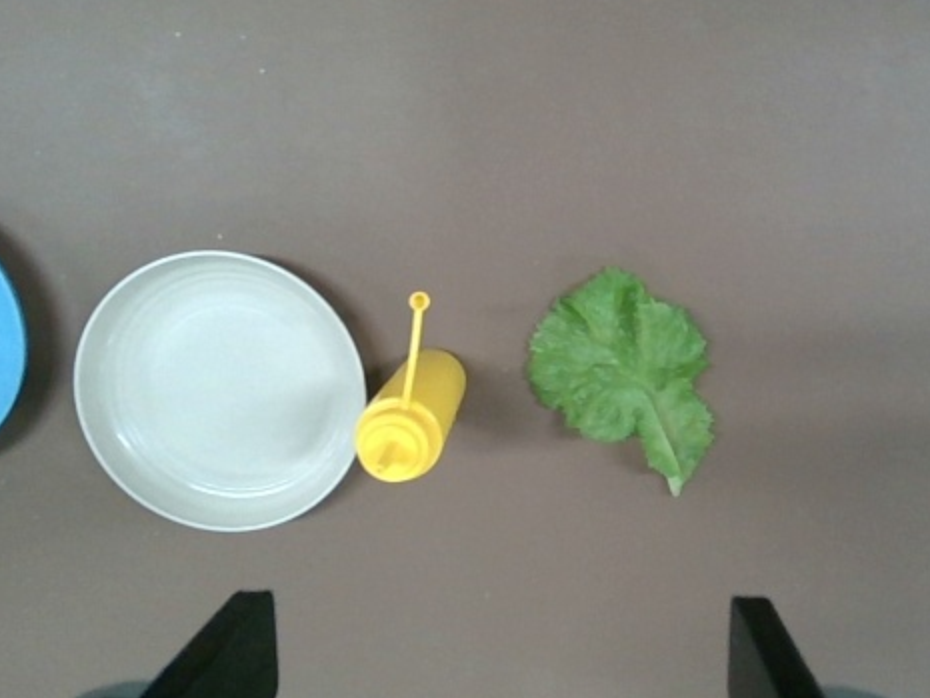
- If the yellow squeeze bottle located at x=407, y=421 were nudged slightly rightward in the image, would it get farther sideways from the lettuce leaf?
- no
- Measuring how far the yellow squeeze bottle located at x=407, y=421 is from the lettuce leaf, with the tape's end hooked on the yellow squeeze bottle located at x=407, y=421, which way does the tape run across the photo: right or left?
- right
